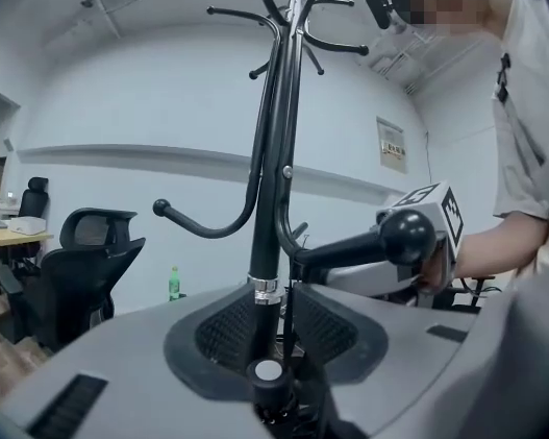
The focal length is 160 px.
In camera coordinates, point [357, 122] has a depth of 120.1 cm.
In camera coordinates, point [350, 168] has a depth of 118.2 cm.
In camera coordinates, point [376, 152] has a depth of 123.7 cm.
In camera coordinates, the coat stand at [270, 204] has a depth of 15.5 cm.
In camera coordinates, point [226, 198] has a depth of 110.4 cm.
